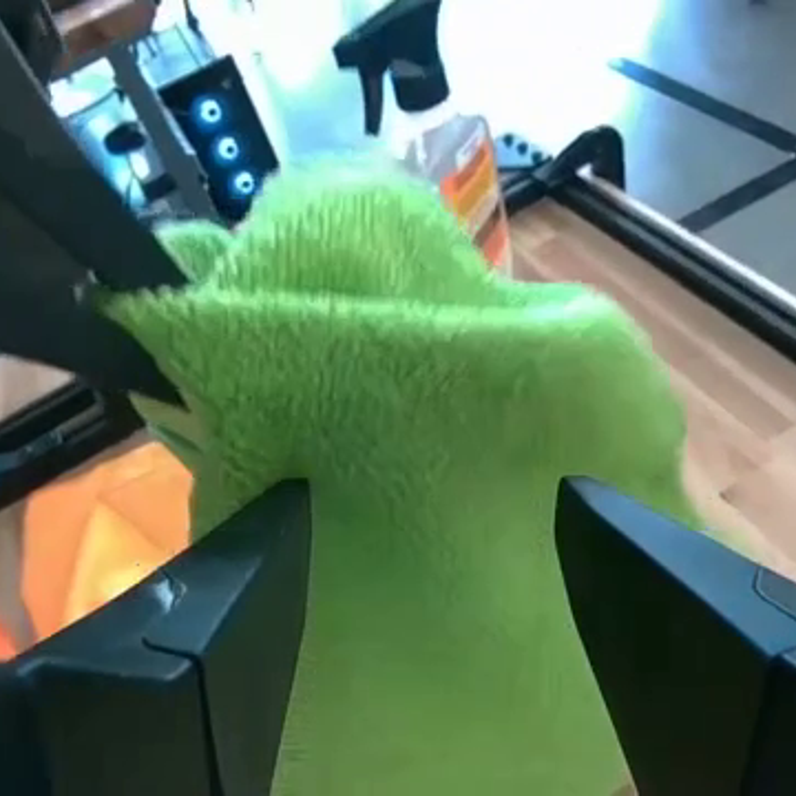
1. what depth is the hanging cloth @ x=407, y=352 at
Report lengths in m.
~0.101 meters
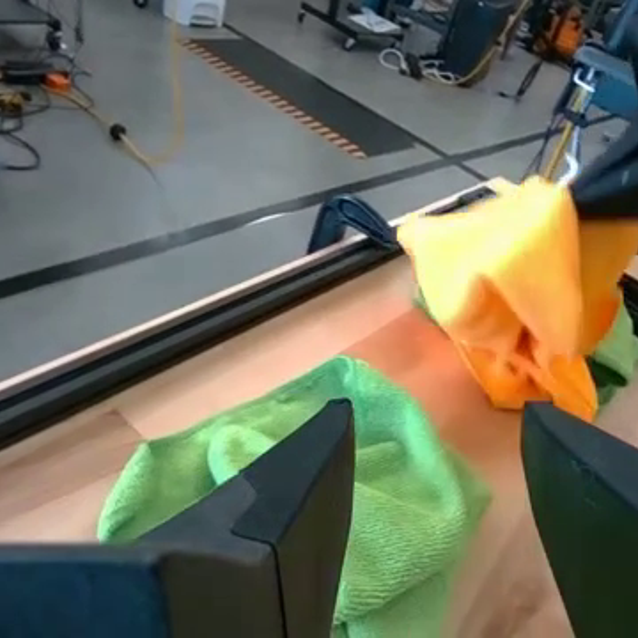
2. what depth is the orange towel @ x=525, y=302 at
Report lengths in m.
~0.313 meters
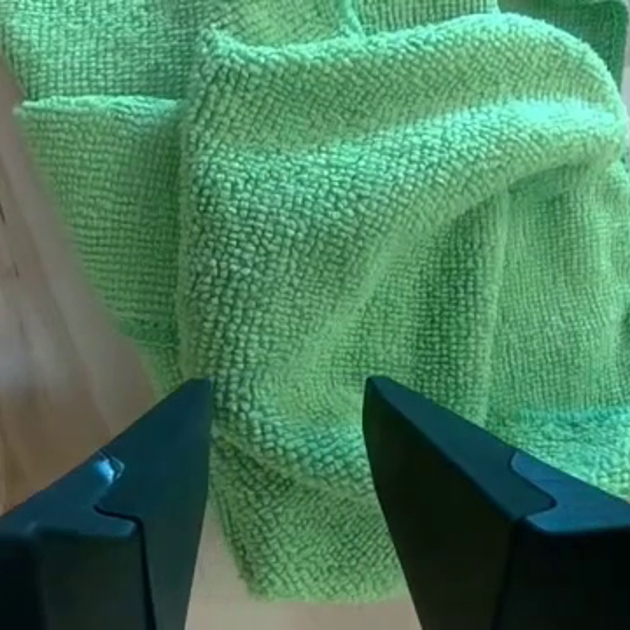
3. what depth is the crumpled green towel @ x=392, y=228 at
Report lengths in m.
~0.117 meters
